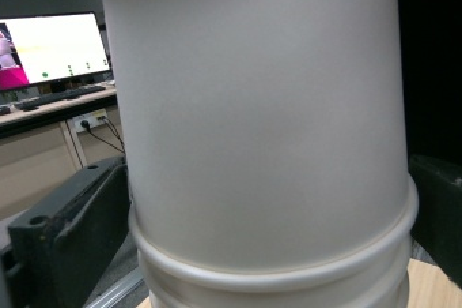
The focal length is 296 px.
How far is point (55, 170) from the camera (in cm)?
138.8
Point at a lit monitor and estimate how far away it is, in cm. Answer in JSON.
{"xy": [37, 50], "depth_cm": 151.8}
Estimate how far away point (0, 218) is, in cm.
125.2
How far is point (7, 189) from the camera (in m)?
1.255
